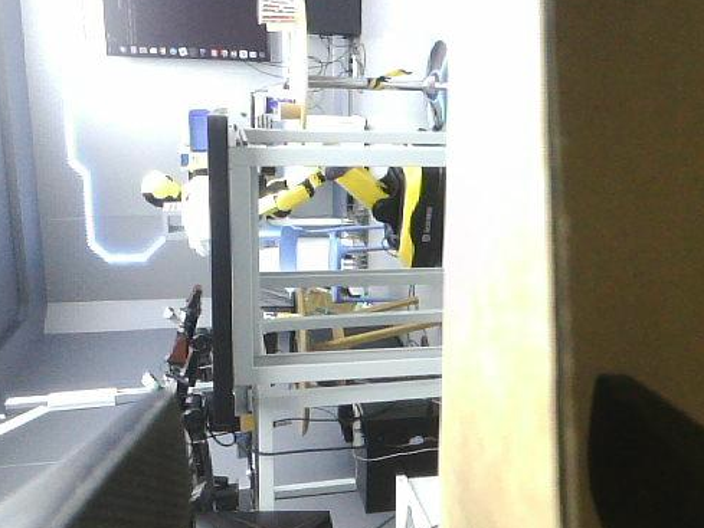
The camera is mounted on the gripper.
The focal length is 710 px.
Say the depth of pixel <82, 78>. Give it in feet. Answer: Maybe 14.8 ft.
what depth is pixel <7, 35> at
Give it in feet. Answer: Roughly 14.3 ft.
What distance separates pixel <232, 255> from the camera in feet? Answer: Pixel <232, 255> sits about 4.0 ft away.
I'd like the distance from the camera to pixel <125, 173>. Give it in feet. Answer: It's roughly 15.5 ft from the lens.
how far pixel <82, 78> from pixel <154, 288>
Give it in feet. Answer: approx 4.7 ft
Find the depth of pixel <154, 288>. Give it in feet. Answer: I'd say 16.3 ft.
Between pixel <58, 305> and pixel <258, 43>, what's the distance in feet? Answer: Roughly 7.2 ft.
